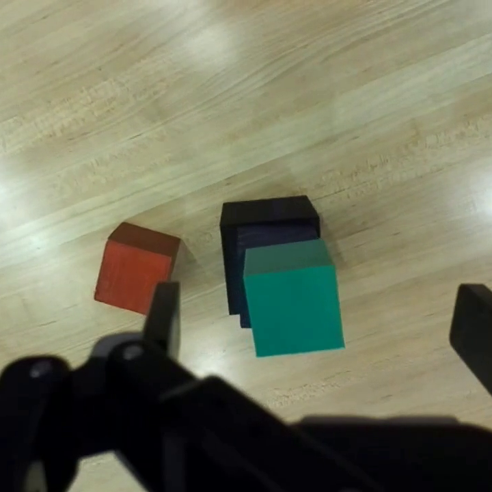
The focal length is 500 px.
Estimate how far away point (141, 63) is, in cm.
36.8
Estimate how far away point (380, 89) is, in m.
0.366
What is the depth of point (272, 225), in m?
0.327
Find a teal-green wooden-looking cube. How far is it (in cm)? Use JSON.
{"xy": [290, 281], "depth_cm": 24.2}
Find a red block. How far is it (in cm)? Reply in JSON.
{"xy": [141, 250], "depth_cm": 36.0}
